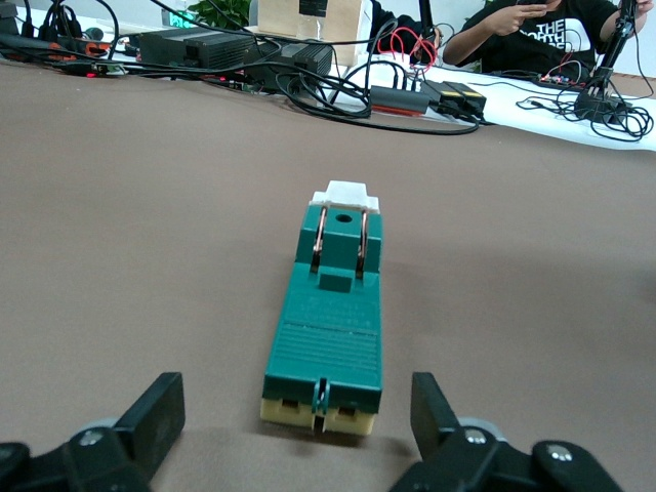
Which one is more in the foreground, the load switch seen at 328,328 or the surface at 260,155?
the load switch seen at 328,328
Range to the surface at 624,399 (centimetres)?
18.8 centimetres
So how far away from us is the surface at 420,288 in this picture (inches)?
9.6 inches
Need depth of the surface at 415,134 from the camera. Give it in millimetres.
519 millimetres
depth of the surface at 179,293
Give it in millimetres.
214 millimetres
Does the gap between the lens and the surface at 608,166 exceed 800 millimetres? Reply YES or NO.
NO
